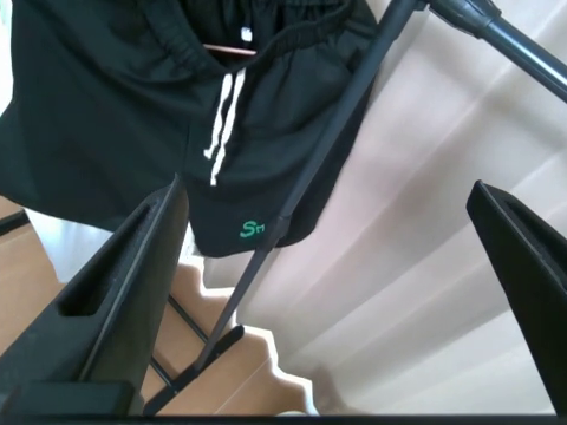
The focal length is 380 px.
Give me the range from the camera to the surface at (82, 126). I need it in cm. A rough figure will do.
57 cm
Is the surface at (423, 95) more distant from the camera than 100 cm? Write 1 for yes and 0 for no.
0
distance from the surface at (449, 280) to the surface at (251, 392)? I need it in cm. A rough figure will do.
77 cm
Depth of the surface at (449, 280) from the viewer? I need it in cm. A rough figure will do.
70 cm
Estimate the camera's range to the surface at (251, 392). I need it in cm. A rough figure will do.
119 cm
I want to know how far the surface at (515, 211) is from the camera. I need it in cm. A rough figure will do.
13 cm
